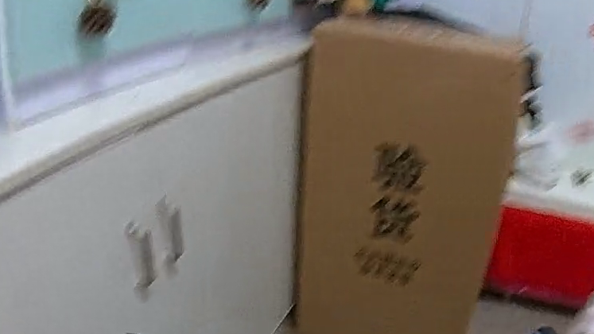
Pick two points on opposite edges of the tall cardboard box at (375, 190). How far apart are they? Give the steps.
Actual size ≈ 43.7 cm
Edge pixels: (302, 181), (500, 207)
Apparent size = √((500 - 302)² + (207 - 181)²) = 200 px
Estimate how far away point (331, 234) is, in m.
1.139
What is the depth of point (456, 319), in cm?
112.8
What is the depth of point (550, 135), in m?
1.370
